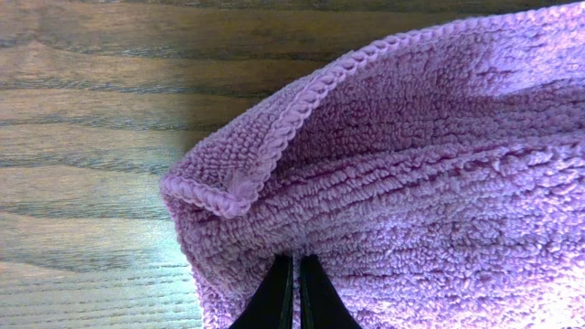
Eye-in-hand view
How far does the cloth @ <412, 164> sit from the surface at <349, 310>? The surface at <349, 310> and the cloth @ <412, 164> are 49 mm apart.
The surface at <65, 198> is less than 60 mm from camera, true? No
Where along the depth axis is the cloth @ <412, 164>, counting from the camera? The z-distance from the camera to the cloth @ <412, 164> is 76 mm.
